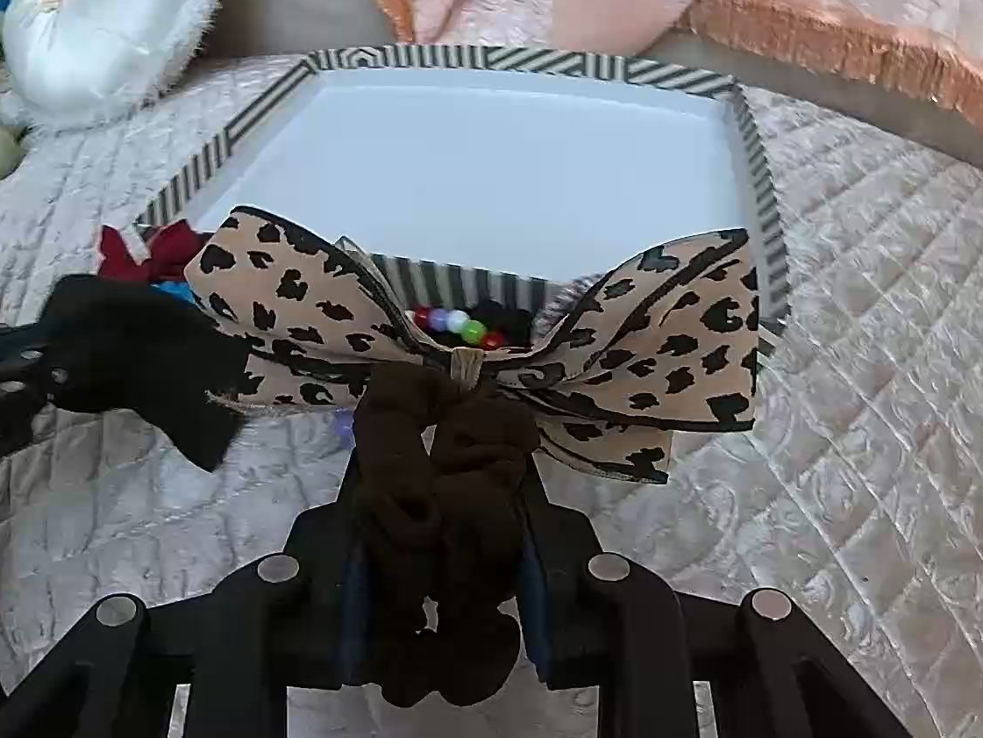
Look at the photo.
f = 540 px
Input: After a 90-degree counterclockwise rotation of the image, is the leopard-print bow positioned above or below the brown scrunchie?
Output: Above
Input: If a scanner swept across the photo starting from its right edge, which would it reach first, the brown scrunchie or the leopard-print bow?
Output: The leopard-print bow
